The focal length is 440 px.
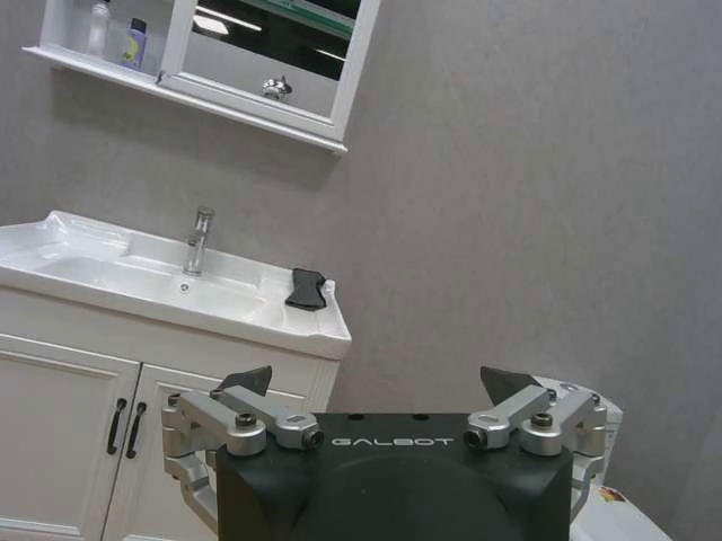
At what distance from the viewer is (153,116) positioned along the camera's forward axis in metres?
1.111

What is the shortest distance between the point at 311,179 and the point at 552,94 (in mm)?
730

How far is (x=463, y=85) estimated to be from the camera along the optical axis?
1213 millimetres

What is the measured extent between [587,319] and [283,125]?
1.099 meters

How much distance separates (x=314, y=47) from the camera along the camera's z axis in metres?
1.079

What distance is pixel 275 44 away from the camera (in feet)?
3.506

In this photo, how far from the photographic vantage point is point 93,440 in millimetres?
817

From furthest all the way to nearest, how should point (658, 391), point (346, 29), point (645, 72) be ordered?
point (658, 391) > point (645, 72) > point (346, 29)

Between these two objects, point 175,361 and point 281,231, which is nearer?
point 175,361

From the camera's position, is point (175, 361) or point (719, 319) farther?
point (719, 319)

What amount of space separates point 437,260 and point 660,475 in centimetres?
115.4

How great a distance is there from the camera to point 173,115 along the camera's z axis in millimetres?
1116

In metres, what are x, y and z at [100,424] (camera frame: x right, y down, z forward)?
(-0.477, 0.284, 0.812)

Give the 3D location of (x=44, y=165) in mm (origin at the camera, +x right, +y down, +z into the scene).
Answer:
(-790, -273, 1102)

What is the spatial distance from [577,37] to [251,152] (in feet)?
3.163

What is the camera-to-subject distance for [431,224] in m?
1.281

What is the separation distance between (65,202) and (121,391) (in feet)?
1.981

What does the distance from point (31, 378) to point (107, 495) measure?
0.274 meters

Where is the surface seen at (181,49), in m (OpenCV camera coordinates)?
(-0.406, -0.518, 1.008)

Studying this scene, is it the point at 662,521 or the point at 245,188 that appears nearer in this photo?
the point at 245,188

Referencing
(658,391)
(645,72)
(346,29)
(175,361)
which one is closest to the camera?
(175,361)

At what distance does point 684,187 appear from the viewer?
4.456 ft

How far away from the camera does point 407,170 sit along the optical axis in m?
1.242
